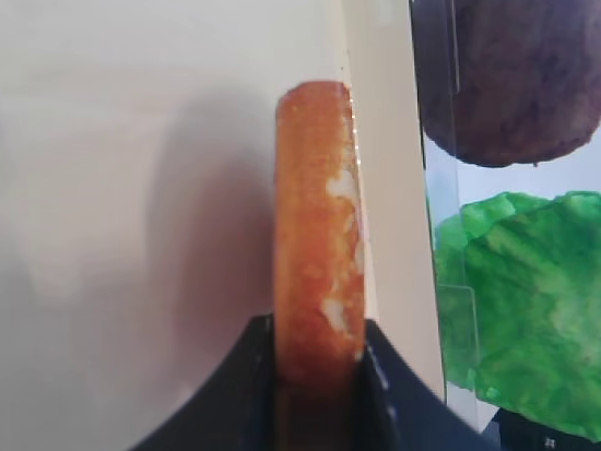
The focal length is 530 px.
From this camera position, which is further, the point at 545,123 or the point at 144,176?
the point at 545,123

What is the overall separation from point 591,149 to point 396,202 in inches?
15.90

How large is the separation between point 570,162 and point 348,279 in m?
0.458

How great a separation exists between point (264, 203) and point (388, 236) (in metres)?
0.068

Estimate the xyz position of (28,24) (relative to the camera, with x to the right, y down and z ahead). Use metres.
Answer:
(-0.062, -0.046, 0.124)

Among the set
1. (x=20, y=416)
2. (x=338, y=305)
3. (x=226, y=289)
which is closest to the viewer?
(x=338, y=305)

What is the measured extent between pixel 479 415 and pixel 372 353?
264 mm

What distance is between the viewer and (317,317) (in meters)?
0.092

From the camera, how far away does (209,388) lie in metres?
0.087

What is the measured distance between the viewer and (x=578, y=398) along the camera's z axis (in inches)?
9.76

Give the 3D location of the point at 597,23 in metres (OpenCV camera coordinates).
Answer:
(0.096, -0.066, 0.172)

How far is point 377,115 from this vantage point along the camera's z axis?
0.211 metres

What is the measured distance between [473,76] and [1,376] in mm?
187

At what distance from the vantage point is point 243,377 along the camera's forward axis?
9.0cm

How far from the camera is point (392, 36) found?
0.200 metres

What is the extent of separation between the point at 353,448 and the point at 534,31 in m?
0.157

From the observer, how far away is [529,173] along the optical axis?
39.7 centimetres

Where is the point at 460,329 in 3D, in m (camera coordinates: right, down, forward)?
(0.074, 0.048, 0.249)

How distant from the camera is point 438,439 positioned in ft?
0.236

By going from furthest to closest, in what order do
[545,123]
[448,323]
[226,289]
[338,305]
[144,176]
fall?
[448,323], [545,123], [226,289], [144,176], [338,305]

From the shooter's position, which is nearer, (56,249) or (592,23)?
(56,249)

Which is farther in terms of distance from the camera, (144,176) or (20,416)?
(144,176)

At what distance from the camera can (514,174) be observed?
37.1 centimetres
